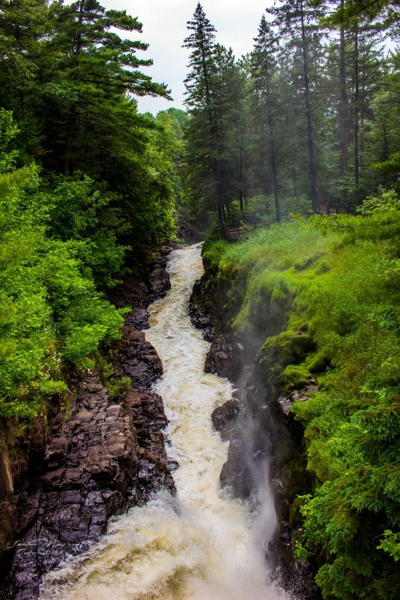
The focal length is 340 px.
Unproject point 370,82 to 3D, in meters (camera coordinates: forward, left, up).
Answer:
(29.50, -14.94, 19.09)

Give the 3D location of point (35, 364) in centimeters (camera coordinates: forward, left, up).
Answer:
(932, 456, -179)

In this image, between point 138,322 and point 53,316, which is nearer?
point 53,316

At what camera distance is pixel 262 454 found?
10.4 metres

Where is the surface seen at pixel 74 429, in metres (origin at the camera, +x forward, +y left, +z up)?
(10.45, 3.90, -4.02)

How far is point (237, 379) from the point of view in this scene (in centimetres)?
1584

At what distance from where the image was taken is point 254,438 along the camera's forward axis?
11109 millimetres

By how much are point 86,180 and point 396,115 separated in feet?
65.4

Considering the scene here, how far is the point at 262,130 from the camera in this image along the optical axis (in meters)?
27.0

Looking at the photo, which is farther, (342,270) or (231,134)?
(231,134)

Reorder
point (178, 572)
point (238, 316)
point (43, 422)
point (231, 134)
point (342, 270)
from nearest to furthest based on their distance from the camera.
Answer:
point (178, 572), point (43, 422), point (342, 270), point (238, 316), point (231, 134)

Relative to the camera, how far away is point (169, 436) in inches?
517

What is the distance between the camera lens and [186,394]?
15.5m

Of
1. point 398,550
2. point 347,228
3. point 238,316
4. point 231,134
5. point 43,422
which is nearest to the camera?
point 398,550

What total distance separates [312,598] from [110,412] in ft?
25.0

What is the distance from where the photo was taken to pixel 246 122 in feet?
95.3

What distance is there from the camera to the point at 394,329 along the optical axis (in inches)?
154

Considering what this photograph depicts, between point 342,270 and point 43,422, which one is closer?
point 43,422

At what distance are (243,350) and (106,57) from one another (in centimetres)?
1561

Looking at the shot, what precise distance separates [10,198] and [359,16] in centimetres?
1023

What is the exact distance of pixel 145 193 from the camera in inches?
934

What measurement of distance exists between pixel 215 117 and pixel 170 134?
816 inches

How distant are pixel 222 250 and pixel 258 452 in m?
17.2
